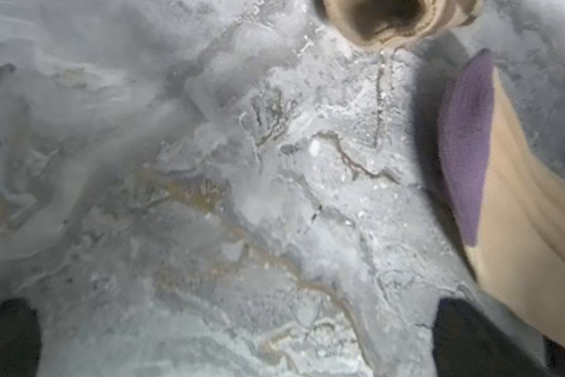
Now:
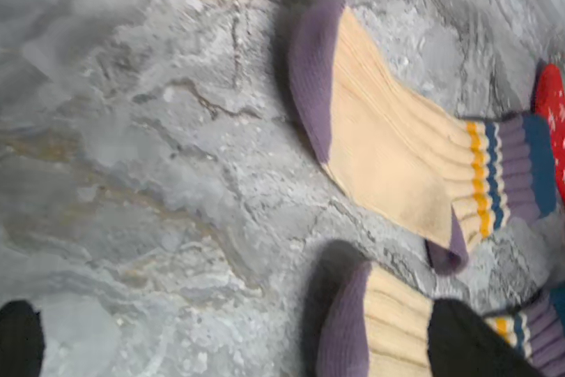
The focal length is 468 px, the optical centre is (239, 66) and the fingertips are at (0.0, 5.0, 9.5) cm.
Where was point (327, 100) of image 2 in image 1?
[482, 174]
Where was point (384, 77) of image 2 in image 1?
[521, 150]
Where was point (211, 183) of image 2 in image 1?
[347, 252]
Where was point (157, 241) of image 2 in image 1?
[293, 313]
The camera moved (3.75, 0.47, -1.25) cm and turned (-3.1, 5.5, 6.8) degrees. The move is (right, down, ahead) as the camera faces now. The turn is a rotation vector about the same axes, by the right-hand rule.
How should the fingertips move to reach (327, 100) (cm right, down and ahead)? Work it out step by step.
Match in image 1: (482, 174)
Lens distortion: small
Corrected for the turn = (482, 174) rotated by (3.1, -5.5, -6.8) degrees = (435, 118)
Parallax in x = 435 - 327 = 108 px
Pixels from centre = 435 - 239 = 196 px
Depth = (focal length · move right - pixels from centre · move ahead) / parallax = (468 · 3.75 - 196 · (-1.25)) / 108 = (1755 - (-245)) / 108 = 2000 / 108 = 18.5 cm
Right of the camera = (x - centre x) · depth / focal length = (327 - 239) · 18.5 / 468 = 3.5 cm
Down from the camera = (y - centre y) · depth / focal length = (100 - 66) · 18.5 / 468 = 1.3 cm
From the fingertips = (right, down, depth) - fingertips = (3.5, 1.3, 18.5) - (0.0, 5.0, 9.5) = (3.5, -3.7, 9.0) cm
Between the fingers? no
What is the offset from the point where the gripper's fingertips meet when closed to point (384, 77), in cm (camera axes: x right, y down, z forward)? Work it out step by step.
Match in image 1: (521, 150)
Lens distortion: small
Corrected for the turn = (521, 150) rotated by (3.1, -5.5, -6.8) degrees = (467, 91)
Parallax in x = 467 - 384 = 83 px
Pixels from centre = 467 - 239 = 228 px
Depth = (focal length · move right - pixels from centre · move ahead) / parallax = (468 · 3.75 - 228 · (-1.25)) / 83 = (1755 - (-285)) / 83 = 2040 / 83 = 24.6 cm
Right of the camera = (x - centre x) · depth / focal length = (384 - 239) · 24.6 / 468 = 7.6 cm
Down from the camera = (y - centre y) · depth / focal length = (77 - 66) · 24.6 / 468 = 0.6 cm
From the fingertips = (right, down, depth) - fingertips = (7.6, 0.6, 24.6) - (0.0, 5.0, 9.5) = (7.6, -4.4, 15.1) cm
Between the fingers? no
